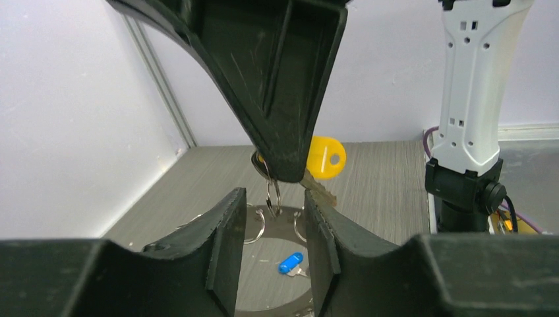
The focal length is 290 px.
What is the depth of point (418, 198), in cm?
53.2
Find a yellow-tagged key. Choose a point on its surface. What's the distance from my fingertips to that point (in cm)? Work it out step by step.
Where the fingertips would meet: pixel (274, 194), depth ≈ 14.9 cm
Yellow-tagged key: pixel (327, 153), depth ≈ 14.3 cm
Ahead = object depth - fingertip depth = 14.3 - 14.9 = -0.6 cm
Right of the fingertips ≈ 2.6 cm
Down from the fingertips ≈ -2.1 cm
Total distance = √(ahead² + right² + down²) = √((-0.6)² + 2.6² + (-2.1)²) = 3.4 cm
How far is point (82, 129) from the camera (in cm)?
66.9
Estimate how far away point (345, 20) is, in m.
0.115
